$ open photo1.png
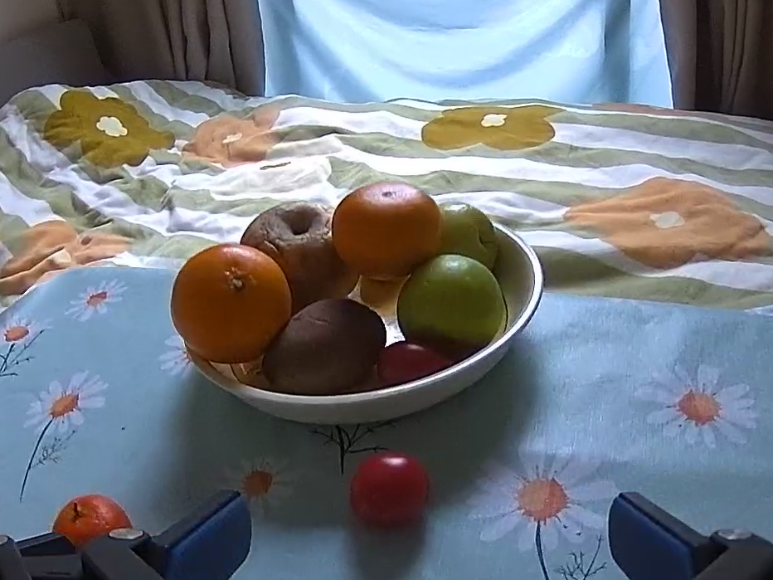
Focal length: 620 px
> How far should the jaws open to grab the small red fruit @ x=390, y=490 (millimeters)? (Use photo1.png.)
32
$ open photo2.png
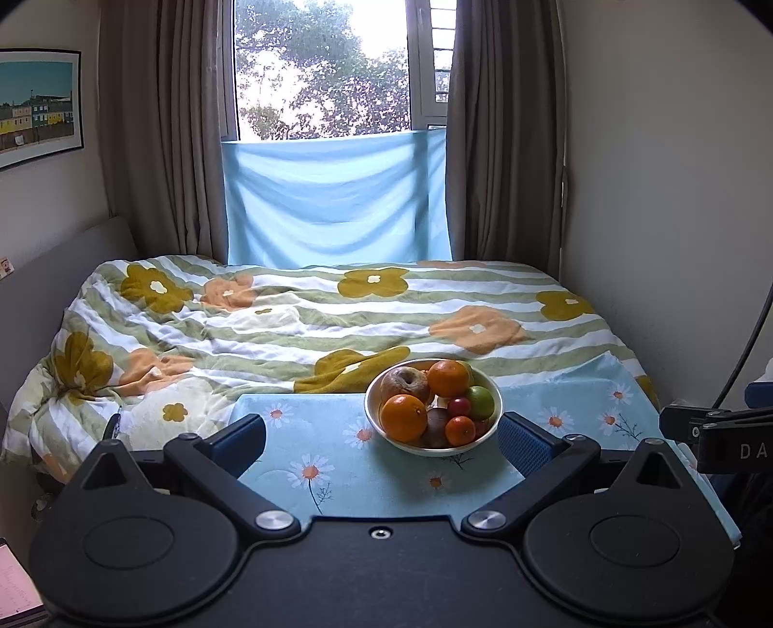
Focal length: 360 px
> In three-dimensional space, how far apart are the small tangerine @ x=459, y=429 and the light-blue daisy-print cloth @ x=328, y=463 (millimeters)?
177
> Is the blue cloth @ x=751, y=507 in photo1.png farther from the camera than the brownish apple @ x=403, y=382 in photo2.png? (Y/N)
N
